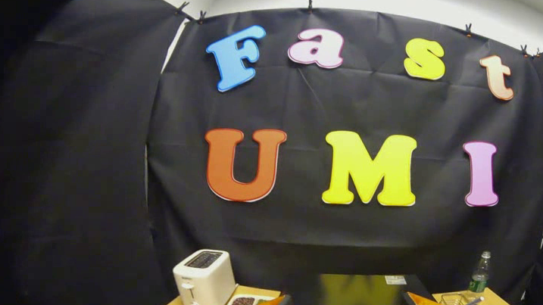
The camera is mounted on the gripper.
Find the depth of the point at <428, 236>.
Answer: 62.1 cm
Can you tell how far the point at <360, 178> is from the camera?
Answer: 72.5 cm
Depth reading at the point at <305, 231>?
Answer: 72.5 cm
Less than 40 cm from the camera: is that where the point at <441, 40> is? Write 1 for yes and 0 for no.
Answer: 0
